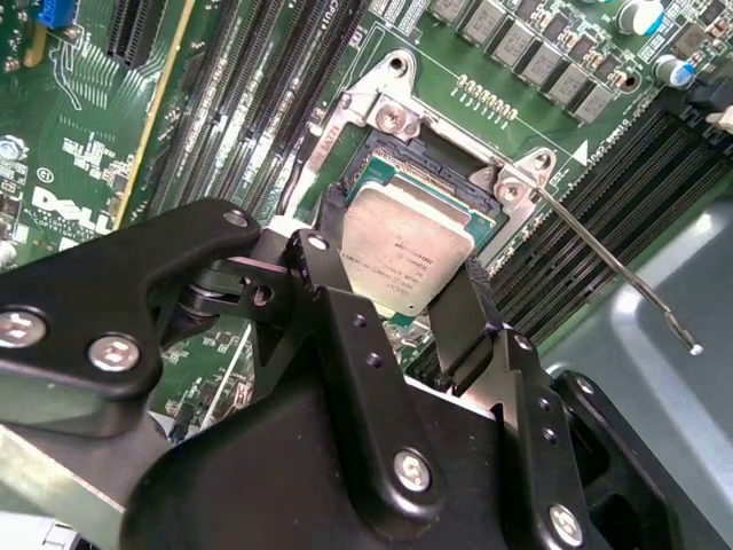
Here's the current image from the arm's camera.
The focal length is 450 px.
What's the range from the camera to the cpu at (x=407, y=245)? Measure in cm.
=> Depth: 14.4 cm.
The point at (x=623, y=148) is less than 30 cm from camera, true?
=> yes
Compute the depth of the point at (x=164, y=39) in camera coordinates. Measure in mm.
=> Around 126 mm.
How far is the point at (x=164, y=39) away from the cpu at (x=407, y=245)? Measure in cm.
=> It's about 9.2 cm.
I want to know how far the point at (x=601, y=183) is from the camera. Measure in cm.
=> Around 14.7 cm.
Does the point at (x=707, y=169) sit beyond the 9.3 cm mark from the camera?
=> yes
